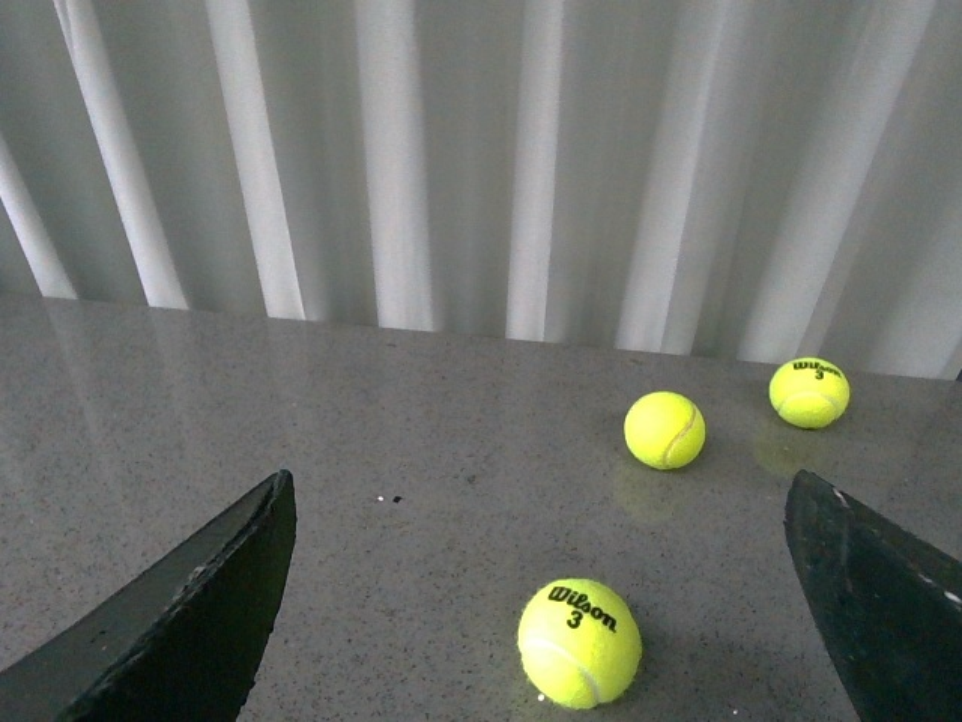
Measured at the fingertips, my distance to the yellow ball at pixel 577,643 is 25.4cm.
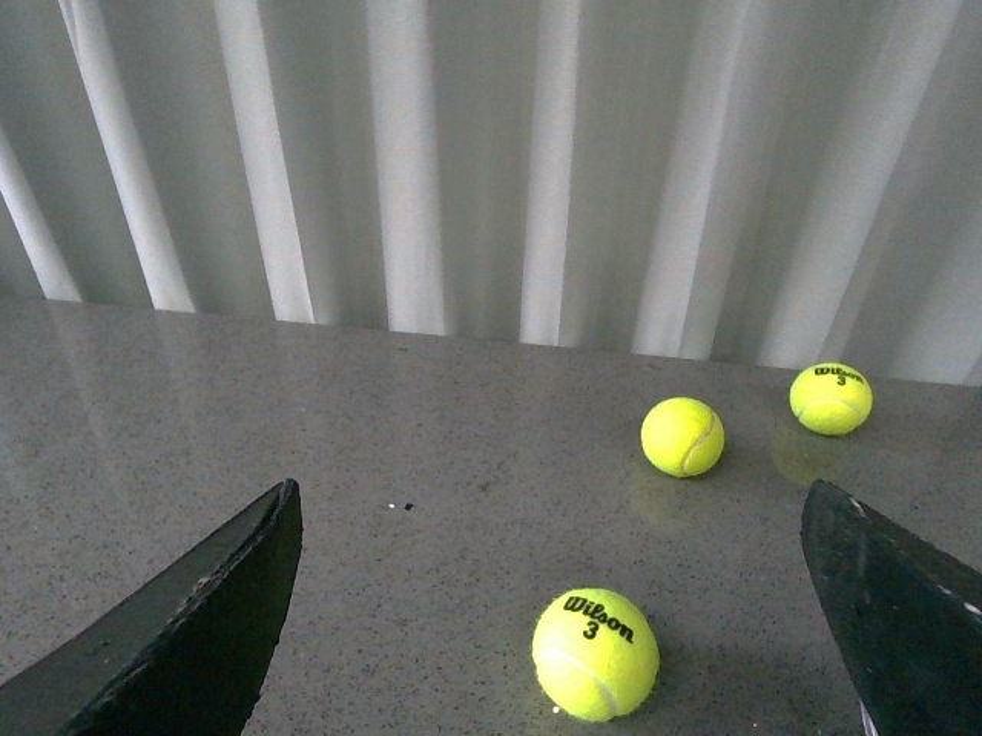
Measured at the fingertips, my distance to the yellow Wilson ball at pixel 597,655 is 25.3cm.
